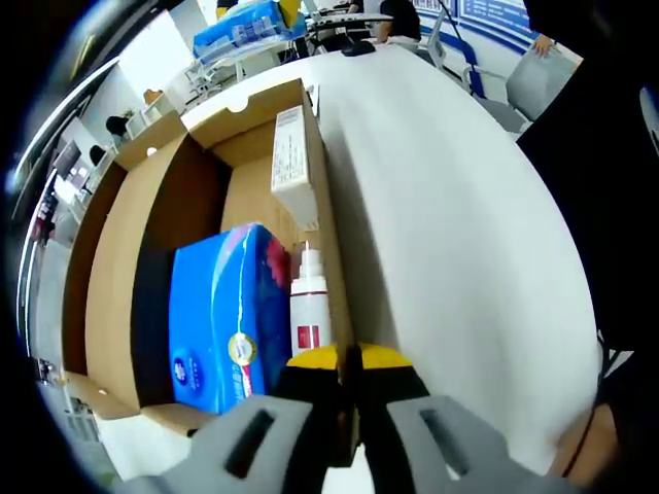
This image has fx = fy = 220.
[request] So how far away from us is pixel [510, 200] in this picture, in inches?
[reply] The camera is 7.1 in from pixel [510, 200].
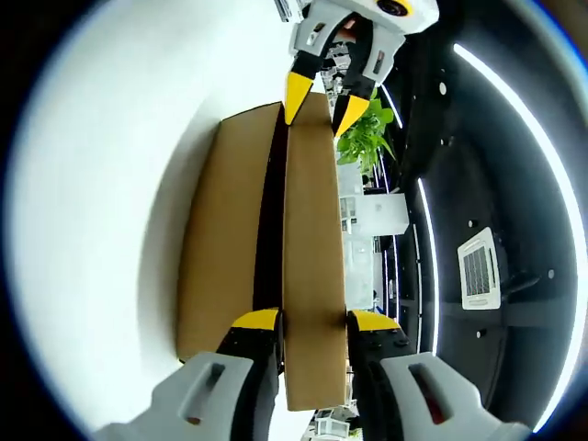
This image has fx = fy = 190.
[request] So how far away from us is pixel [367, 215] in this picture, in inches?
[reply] The camera is 212.0 in from pixel [367, 215].
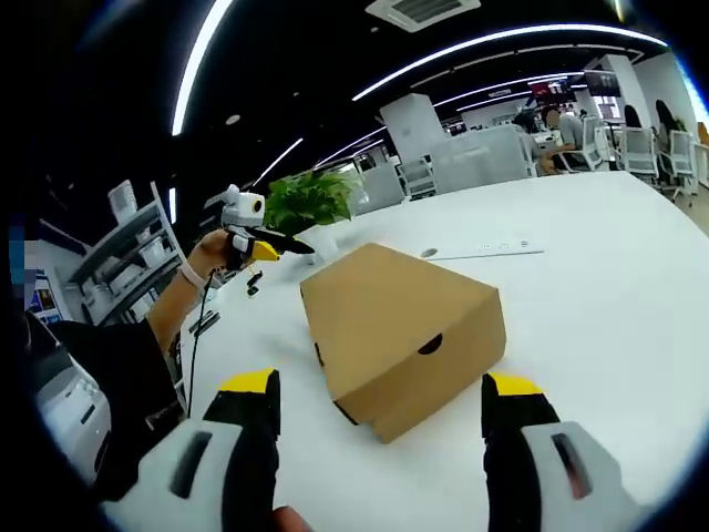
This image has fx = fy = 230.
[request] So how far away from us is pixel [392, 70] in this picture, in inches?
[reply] The camera is 117.4 in from pixel [392, 70].
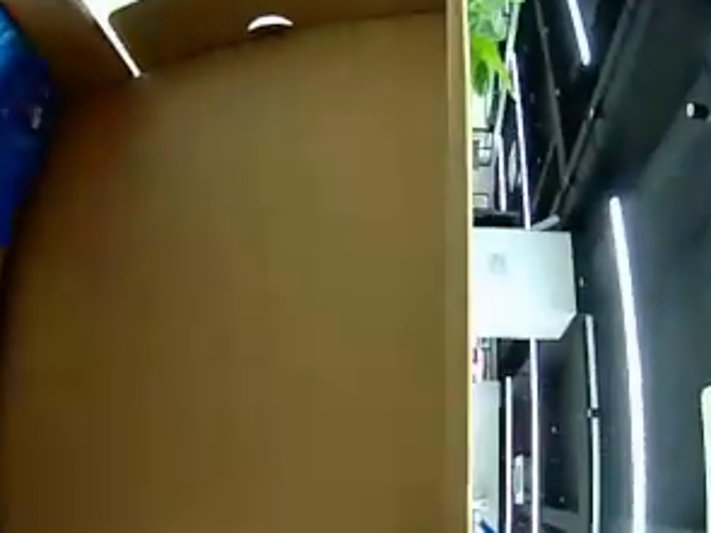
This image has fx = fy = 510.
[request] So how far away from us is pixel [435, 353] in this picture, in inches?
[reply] The camera is 5.4 in from pixel [435, 353].
